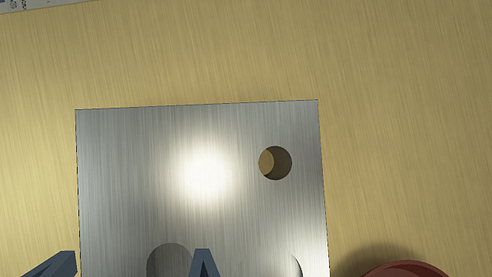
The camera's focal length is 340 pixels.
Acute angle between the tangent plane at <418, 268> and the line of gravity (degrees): 27
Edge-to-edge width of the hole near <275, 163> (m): 0.020
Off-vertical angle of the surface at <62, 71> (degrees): 90
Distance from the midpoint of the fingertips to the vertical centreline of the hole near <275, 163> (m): 0.069
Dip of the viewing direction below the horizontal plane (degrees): 82
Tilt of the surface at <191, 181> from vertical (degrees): 90
